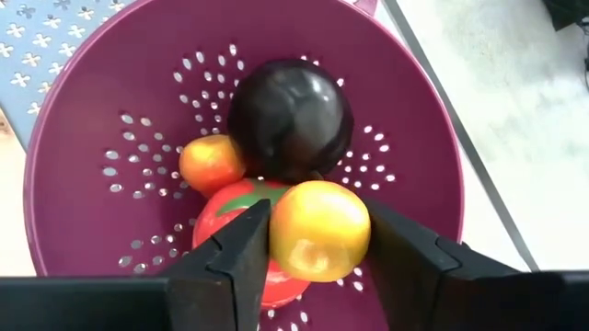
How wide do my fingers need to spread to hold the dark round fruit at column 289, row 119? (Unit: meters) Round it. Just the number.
0.05

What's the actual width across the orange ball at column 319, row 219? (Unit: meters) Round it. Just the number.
0.03

